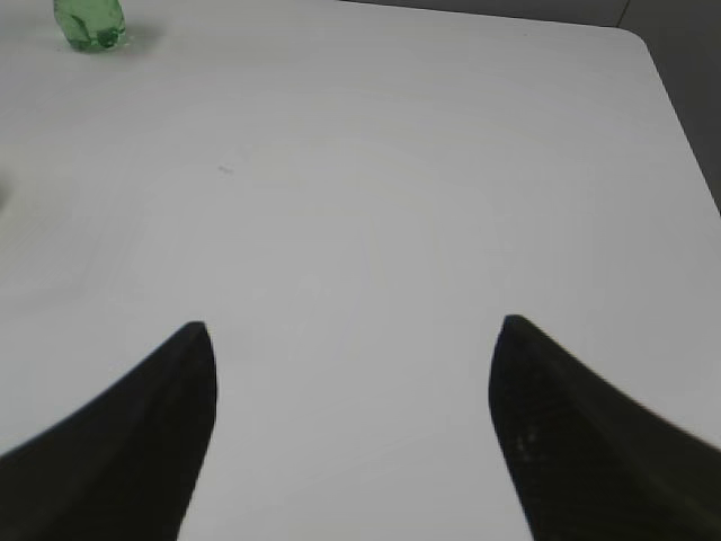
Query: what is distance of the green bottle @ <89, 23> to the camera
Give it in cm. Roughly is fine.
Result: roughly 50 cm
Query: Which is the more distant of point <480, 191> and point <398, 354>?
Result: point <480, 191>
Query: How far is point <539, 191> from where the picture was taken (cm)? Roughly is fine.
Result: roughly 45 cm
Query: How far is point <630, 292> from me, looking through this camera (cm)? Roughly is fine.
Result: roughly 39 cm
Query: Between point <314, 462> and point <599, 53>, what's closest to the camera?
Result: point <314, 462>
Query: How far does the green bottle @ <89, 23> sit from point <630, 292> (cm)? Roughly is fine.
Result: roughly 50 cm
